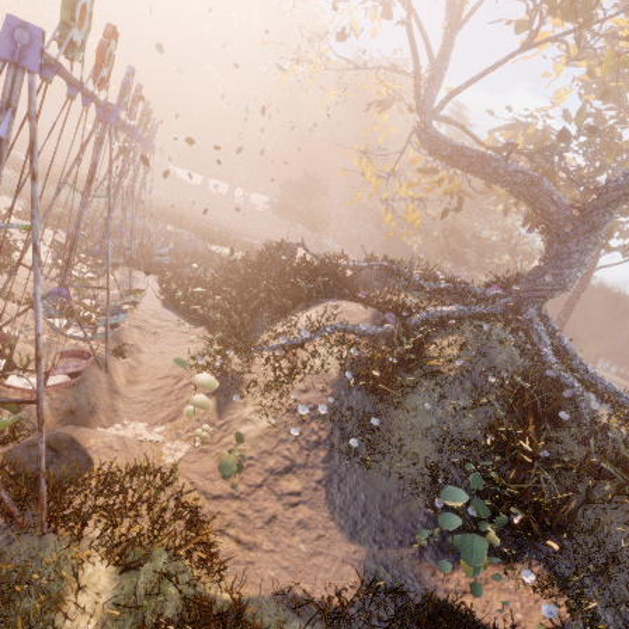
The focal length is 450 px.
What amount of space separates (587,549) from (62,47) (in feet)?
42.8

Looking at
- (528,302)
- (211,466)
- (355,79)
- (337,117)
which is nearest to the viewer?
(211,466)

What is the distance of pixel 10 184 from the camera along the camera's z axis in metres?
29.3

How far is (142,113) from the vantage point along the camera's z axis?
1636cm

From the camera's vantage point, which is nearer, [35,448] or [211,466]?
[35,448]

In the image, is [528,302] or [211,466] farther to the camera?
[528,302]

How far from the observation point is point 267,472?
32.9 ft

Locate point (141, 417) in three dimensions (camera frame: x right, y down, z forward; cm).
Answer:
(-448, 267, 1130)

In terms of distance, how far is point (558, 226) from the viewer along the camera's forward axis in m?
17.5

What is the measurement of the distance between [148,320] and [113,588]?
479 inches

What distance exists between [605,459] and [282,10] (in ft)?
264

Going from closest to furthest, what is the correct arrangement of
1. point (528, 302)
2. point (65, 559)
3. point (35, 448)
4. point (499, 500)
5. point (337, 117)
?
point (65, 559) → point (35, 448) → point (499, 500) → point (528, 302) → point (337, 117)

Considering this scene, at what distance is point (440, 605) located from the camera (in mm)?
8094

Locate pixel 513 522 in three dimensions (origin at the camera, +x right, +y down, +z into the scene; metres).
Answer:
(4.33, 4.59, 10.02)

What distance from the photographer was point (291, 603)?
7523 millimetres

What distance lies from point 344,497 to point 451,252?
4202cm

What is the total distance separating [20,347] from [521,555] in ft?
40.9

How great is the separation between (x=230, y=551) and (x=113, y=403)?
16.9 feet

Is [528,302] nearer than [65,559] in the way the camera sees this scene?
No

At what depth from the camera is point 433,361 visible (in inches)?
525

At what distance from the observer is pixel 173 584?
6.34 m

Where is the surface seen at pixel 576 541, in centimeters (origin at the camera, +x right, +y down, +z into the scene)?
(539, 471, 951)

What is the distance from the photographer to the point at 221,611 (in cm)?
687
